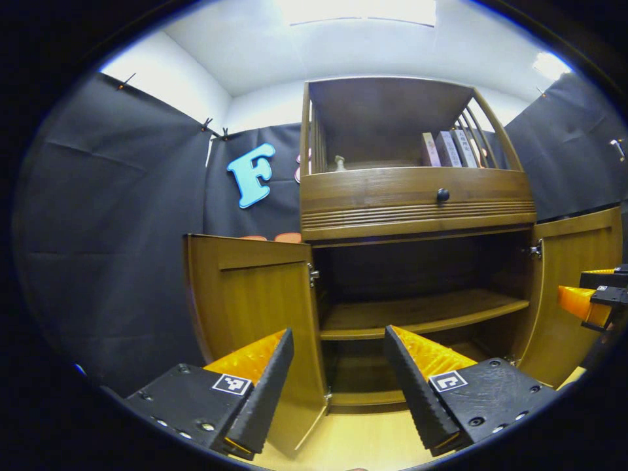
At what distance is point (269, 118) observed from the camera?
48.46 inches

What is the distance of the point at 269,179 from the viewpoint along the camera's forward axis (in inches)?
34.56

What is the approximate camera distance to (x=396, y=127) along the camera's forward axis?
66.6 cm

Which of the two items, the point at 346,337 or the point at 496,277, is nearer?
the point at 346,337

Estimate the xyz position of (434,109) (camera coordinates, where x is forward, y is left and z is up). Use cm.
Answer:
(52.7, -40.7, 52.1)

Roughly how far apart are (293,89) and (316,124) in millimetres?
1149

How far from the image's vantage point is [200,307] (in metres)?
0.139

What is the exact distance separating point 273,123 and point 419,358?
4.890ft

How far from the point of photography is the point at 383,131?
0.704m

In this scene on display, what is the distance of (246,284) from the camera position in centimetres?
20.5

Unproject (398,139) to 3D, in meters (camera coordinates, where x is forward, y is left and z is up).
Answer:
(0.715, -0.326, 0.445)

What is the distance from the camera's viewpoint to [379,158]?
74.0 cm

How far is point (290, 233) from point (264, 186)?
264 mm

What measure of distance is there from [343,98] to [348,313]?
2.427ft

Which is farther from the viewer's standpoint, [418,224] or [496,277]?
[496,277]

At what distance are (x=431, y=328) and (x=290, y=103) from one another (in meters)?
1.638

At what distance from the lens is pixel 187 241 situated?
0.139 m

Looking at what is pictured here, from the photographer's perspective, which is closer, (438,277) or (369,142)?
(438,277)

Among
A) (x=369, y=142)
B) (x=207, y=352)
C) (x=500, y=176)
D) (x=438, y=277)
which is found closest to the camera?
(x=207, y=352)

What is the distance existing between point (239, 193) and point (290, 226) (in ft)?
0.994

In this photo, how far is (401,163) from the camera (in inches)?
28.24

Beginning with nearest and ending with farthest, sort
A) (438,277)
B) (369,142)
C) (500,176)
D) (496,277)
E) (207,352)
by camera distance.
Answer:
(207,352)
(500,176)
(496,277)
(438,277)
(369,142)

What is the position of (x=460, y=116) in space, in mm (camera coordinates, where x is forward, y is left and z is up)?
(535, -547, 541)
